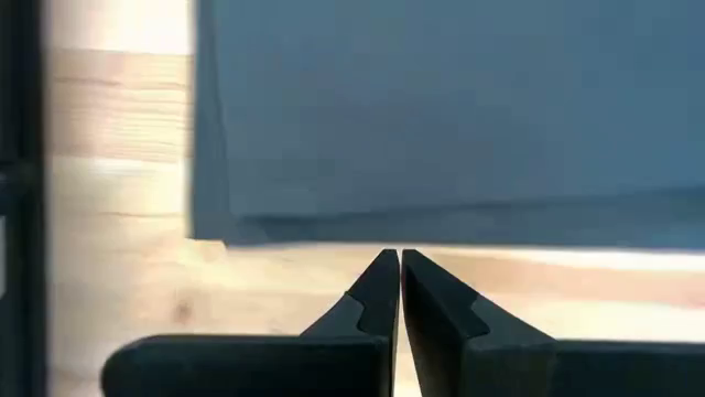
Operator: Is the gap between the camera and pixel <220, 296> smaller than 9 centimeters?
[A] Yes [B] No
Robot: B
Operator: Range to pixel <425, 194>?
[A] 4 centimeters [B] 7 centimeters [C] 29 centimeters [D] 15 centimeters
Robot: D
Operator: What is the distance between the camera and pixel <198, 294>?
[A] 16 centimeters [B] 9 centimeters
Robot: A
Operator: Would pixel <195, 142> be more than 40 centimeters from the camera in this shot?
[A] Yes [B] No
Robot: B
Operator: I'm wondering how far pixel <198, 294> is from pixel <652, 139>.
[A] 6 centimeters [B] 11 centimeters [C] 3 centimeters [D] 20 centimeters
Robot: D
